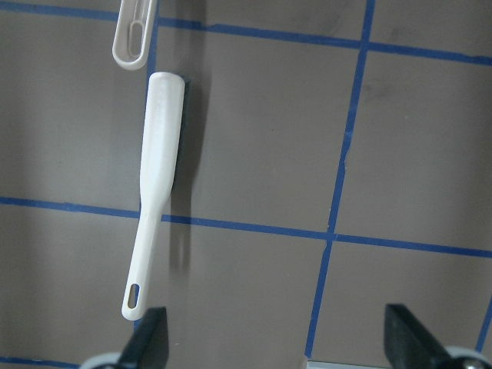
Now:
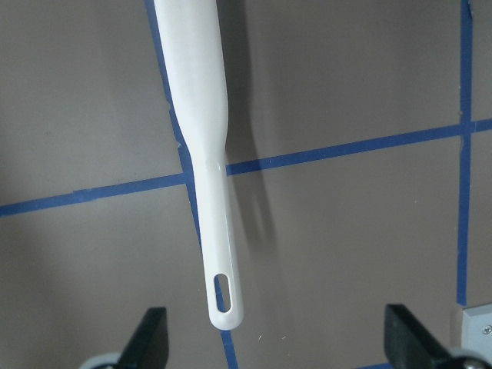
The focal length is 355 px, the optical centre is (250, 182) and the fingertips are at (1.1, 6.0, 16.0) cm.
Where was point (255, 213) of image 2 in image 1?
[179, 251]
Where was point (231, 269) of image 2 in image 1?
[143, 283]
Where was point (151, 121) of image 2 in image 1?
[128, 173]
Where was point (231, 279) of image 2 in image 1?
[141, 290]
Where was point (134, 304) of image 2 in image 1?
[79, 289]
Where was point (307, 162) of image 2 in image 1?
[222, 228]
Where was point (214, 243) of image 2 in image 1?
[138, 264]
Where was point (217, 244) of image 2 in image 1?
[139, 265]
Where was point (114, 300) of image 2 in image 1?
[67, 282]
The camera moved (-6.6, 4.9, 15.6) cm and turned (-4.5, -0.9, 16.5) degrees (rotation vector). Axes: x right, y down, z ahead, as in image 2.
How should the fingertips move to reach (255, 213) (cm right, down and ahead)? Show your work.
Match in image 1: (179, 251)
Lens distortion: small
With the camera's turn undone = (179, 251) rotated by (4.5, 0.9, -16.5) degrees = (204, 239)
Disparity in x = 204 - 255 = -51 px
Pixels from centre = 204 - 250 = -46 px
Depth = (focal length × move right - pixels from centre × move ahead) / disparity = (355 × (-6.6) - (-46) × 15.6) / (-51) = (-2343 - (-717.6)) / (-51) = -1625.4 / (-51) = 31.9 cm
Right of the camera = (x - centre x) × depth / focal length = (255 - 250) × 31.9 / 355 = 0.4 cm
Down from the camera = (y - centre y) × depth / focal length = (213 - 182) × 31.9 / 355 = 2.8 cm
Offset = (right, down, depth) - fingertips = (0.4, 2.8, 31.9) - (1.1, 6.0, 16.0) = (-0.7, -3.2, 15.9) cm
Is that point where the fingertips would close? no
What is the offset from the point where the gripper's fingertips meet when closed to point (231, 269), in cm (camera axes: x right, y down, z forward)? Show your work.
Match in image 1: (143, 283)
Lens distortion: small
With the camera's turn undone = (143, 283) rotated by (4.5, 0.9, -16.5) degrees = (179, 278)
Disparity in x = 179 - 231 = -52 px
Pixels from centre = 179 - 250 = -71 px
Depth = (focal length × move right - pixels from centre × move ahead) / disparity = (355 × (-6.6) - (-71) × 15.6) / (-52) = (-2343 - (-1107.6)) / (-52) = -1235.4 / (-52) = 23.8 cm
Right of the camera = (x - centre x) × depth / focal length = (231 - 250) × 23.8 / 355 = -1.3 cm
Down from the camera = (y - centre y) × depth / focal length = (269 - 182) × 23.8 / 355 = 5.8 cm
Offset = (right, down, depth) - fingertips = (-1.3, 5.8, 23.8) - (1.1, 6.0, 16.0) = (-2.4, -0.2, 7.8) cm
Is that point where the fingertips would close? no
